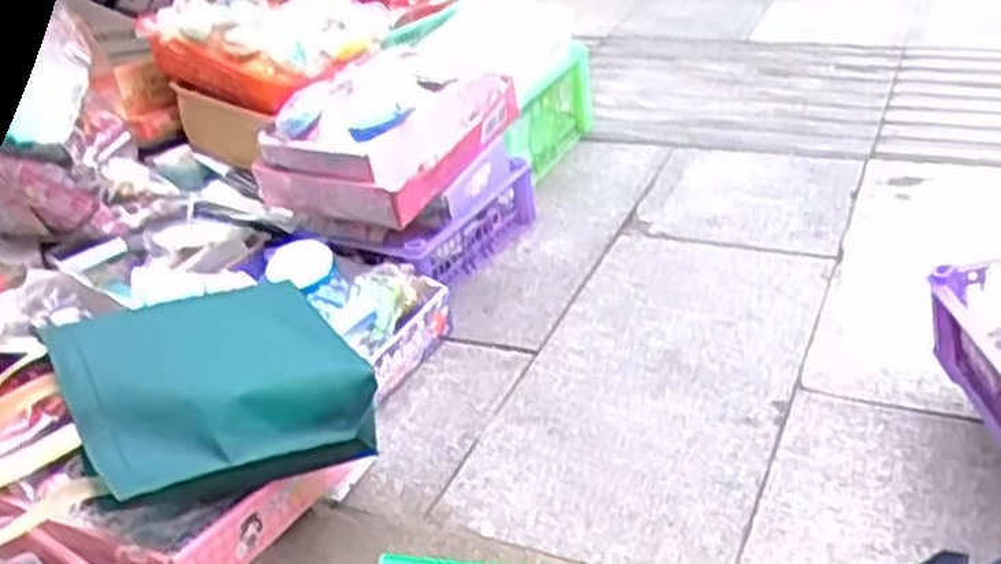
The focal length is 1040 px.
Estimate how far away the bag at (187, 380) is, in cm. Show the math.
Edge pixels: (76, 429), (366, 361)
Actual span ≈ 28.7 cm
Apparent span = √((366 - 76)² + (429 - 361)²) = 298 px
Distance = focal length · actual span / apparent span = 1040 · 28.7 / 298 = 100.2 cm
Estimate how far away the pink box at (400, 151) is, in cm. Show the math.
Edge pixels: (257, 140), (502, 140)
Actual span ≈ 33.6 cm
Apparent span = 502 - 257 = 245 px
Distance = focal length · actual span / apparent span = 1040 · 33.6 / 245 = 142.6 cm
